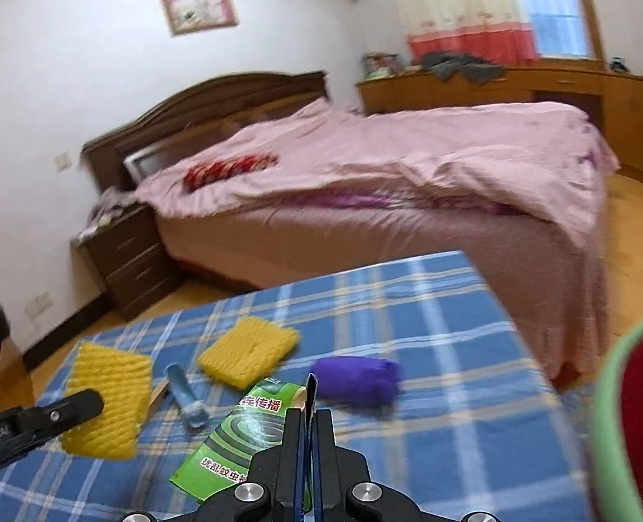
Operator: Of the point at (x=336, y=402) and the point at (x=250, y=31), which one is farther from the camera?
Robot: the point at (x=250, y=31)
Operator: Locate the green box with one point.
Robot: (x=237, y=441)
